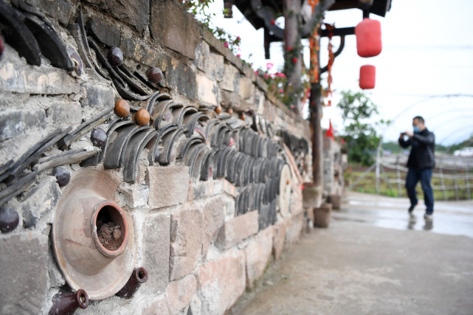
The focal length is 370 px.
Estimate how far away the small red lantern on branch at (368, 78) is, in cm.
458.6
